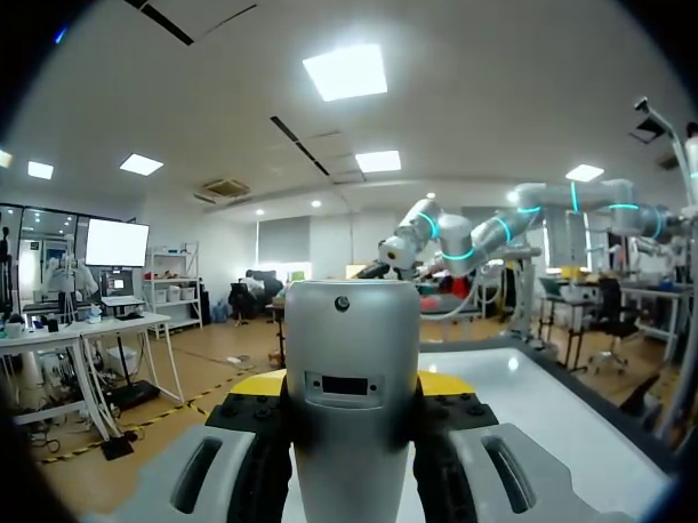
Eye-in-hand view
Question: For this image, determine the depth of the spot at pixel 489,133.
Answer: About 2.264 m

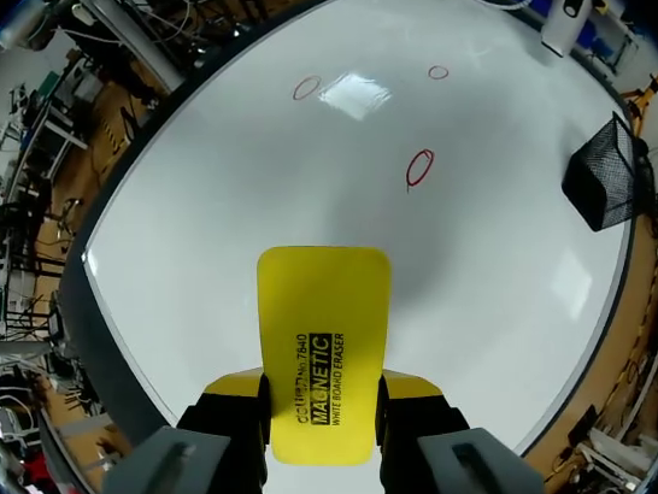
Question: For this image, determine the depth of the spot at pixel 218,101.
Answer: About 0.264 m

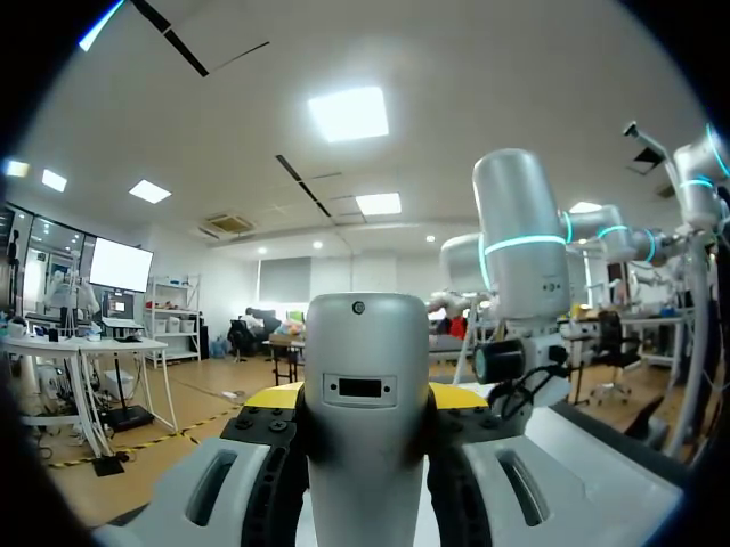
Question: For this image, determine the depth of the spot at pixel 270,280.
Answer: About 5.720 m

